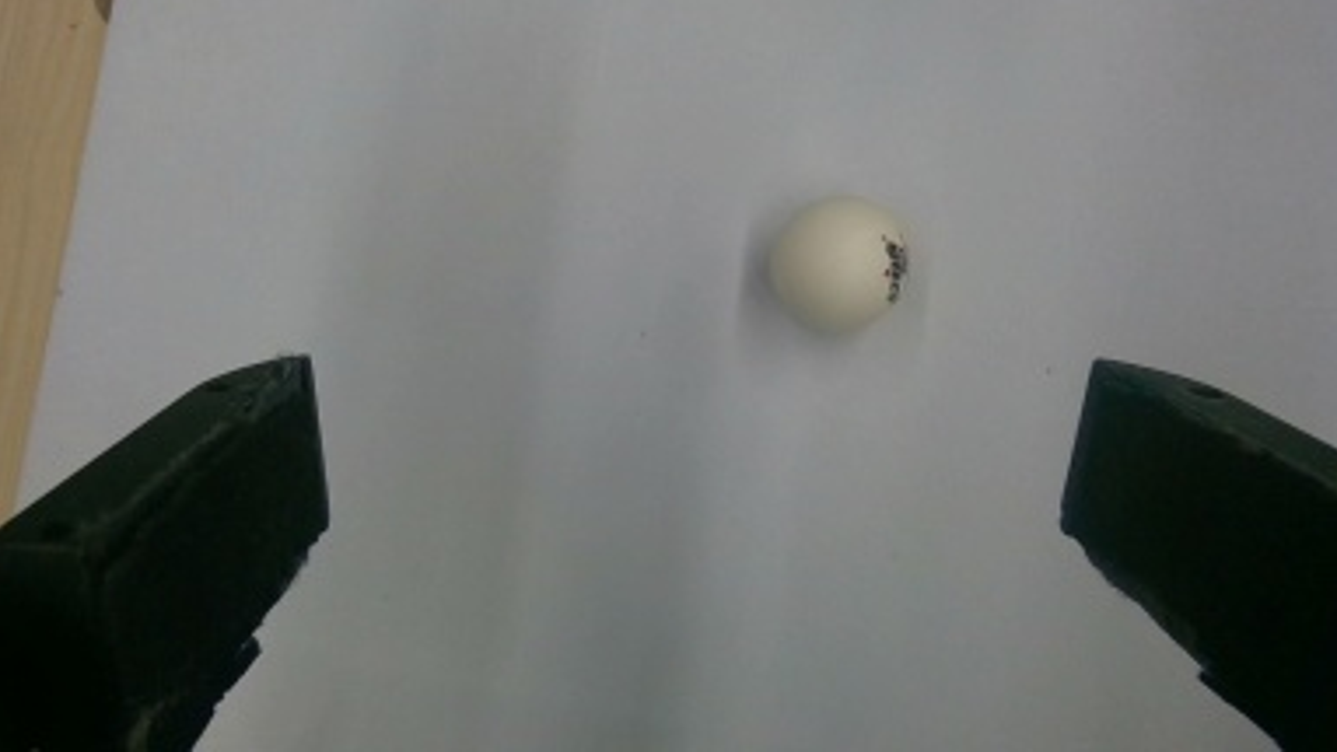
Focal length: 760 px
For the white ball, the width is 0.037 metres.
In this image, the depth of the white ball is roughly 0.211 metres.
